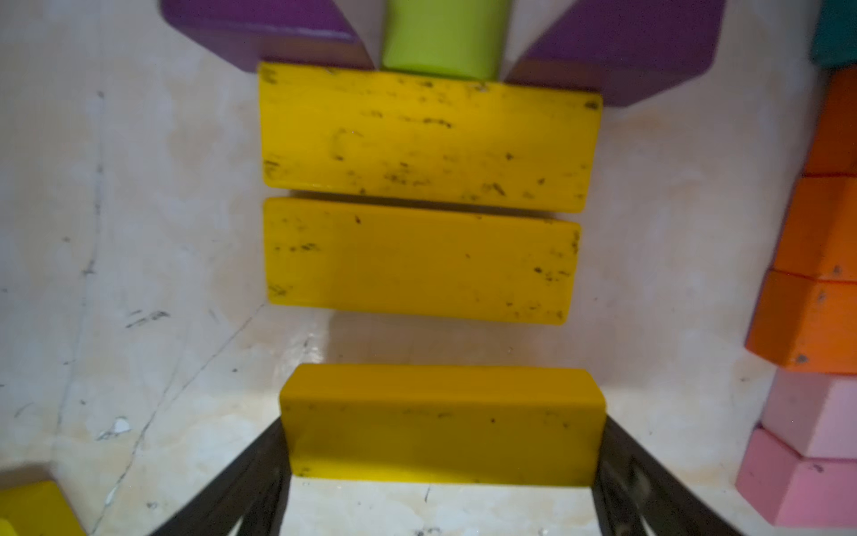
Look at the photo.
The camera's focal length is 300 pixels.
<question>If a person nudged the shorter yellow block @ column 352, row 257 into line with the gripper, toward which side of the image would they nudge it?</question>
<answer>right</answer>
<question>Picture-wise, does getting the purple block @ column 623, row 49 to the shorter yellow block @ column 352, row 257 require moving it down or up?</question>
<answer>down</answer>
<question>To bring the purple block @ column 623, row 49 to the shorter yellow block @ column 352, row 257, should the robot move it toward the left or the right side of the image?</question>
<answer>left</answer>
